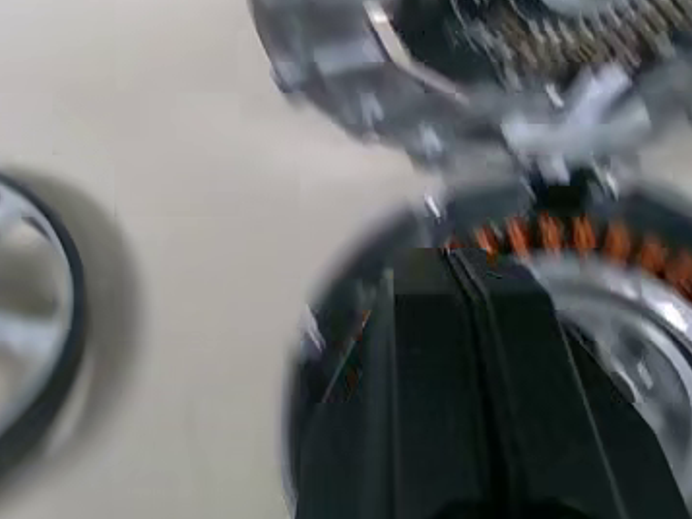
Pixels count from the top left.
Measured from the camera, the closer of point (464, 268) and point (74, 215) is point (464, 268).
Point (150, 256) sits 18.1 cm from the camera.
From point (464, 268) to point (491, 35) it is 4.7 cm.
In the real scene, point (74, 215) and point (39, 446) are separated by 5.6 cm, point to point.
